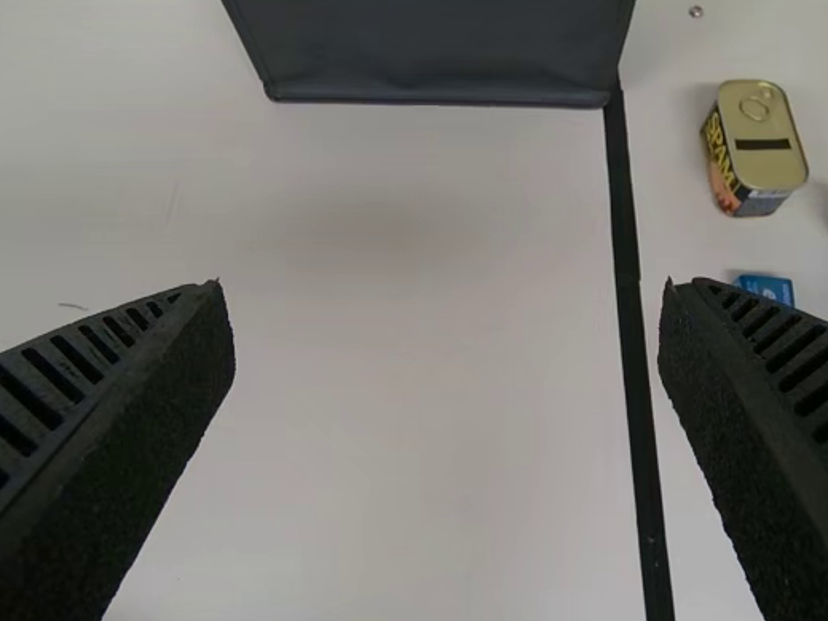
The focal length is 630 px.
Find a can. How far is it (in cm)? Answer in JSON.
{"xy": [750, 134], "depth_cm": 47.4}
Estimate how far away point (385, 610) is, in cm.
37.6
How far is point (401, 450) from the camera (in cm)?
41.5
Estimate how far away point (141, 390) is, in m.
0.083
